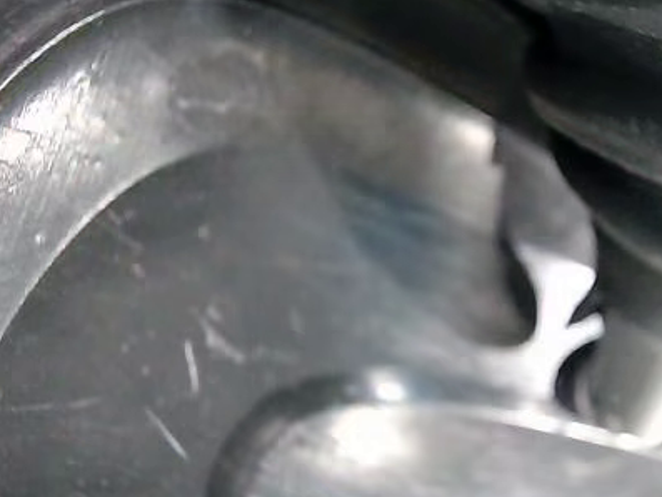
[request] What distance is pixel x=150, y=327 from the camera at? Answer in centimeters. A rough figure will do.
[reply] 10 centimeters
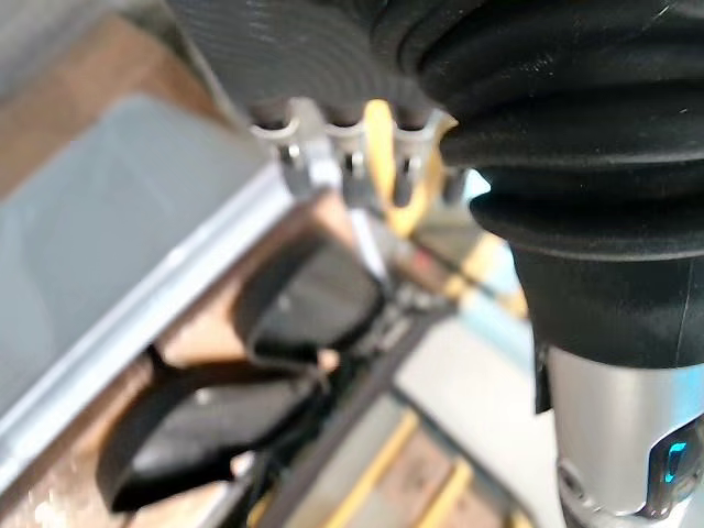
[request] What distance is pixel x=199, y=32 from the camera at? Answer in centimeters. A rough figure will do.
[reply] 7 centimeters
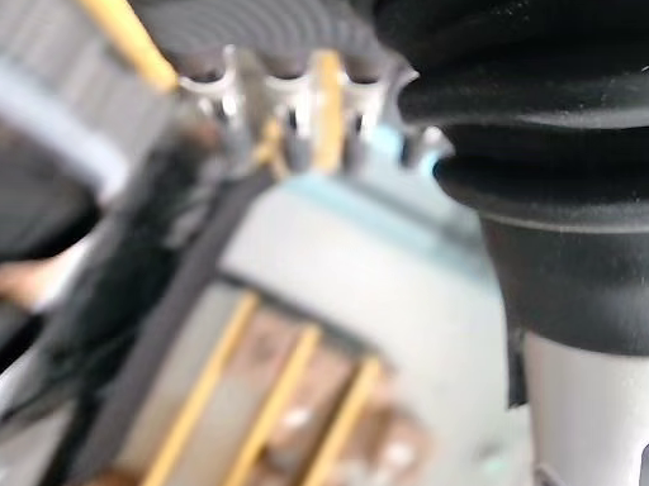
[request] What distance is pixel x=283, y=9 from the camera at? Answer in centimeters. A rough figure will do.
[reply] 8 centimeters
